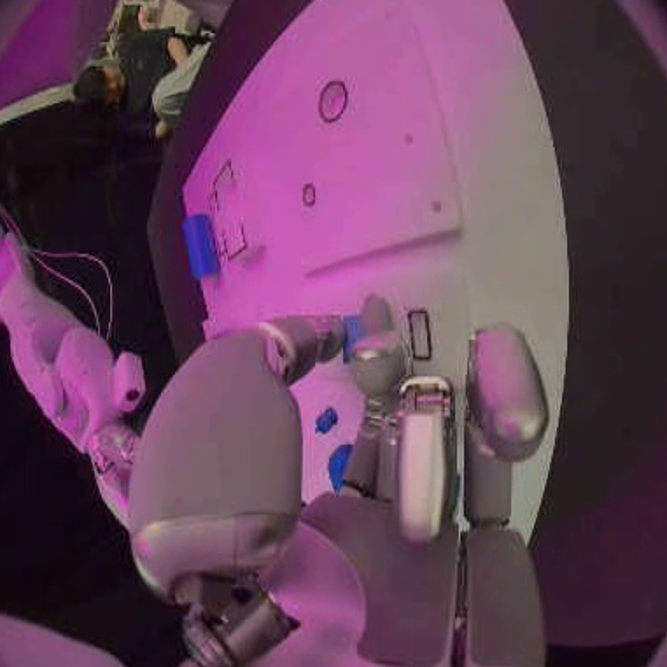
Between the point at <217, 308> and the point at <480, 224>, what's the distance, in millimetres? Looks like 290 mm.
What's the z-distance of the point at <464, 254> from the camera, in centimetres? Around 10.6 cm.
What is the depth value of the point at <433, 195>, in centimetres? Roughly 10.4 cm.
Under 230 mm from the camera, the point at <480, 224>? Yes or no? yes
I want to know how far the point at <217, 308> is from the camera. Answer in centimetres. That's 28.7 cm.
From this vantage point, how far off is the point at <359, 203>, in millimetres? Somewhere near 129 mm.
